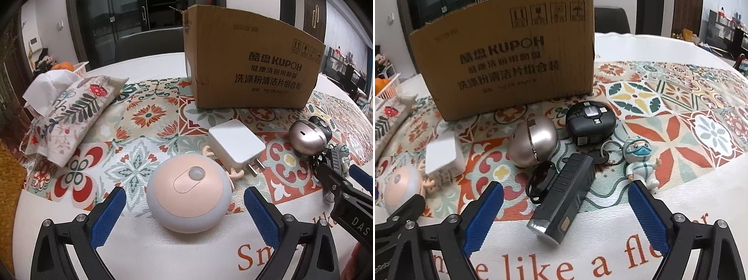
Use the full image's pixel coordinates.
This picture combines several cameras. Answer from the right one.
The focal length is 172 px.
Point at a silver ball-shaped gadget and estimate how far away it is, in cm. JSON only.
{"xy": [533, 144], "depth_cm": 13.5}
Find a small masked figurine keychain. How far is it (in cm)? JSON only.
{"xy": [642, 164], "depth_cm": 13.2}
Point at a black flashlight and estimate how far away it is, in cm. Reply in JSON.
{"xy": [565, 200], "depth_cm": 10.7}
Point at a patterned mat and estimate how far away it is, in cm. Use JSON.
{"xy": [688, 116], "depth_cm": 19.7}
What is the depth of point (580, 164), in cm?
12.6
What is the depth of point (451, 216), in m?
0.065
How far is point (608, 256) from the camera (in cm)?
9.9
